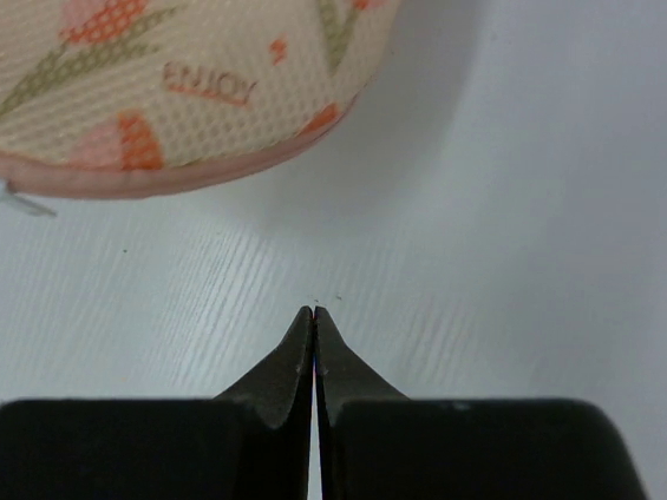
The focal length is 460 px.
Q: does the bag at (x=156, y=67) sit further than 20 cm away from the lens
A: nope
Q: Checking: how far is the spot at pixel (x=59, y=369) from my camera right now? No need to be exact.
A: Looks like 25 cm.
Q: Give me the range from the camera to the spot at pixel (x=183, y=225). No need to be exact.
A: The camera is 24 cm from the spot at pixel (x=183, y=225).
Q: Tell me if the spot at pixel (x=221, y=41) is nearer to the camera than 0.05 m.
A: nope
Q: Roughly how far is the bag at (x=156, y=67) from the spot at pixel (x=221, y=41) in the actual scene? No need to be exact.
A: Estimated: 2 cm.
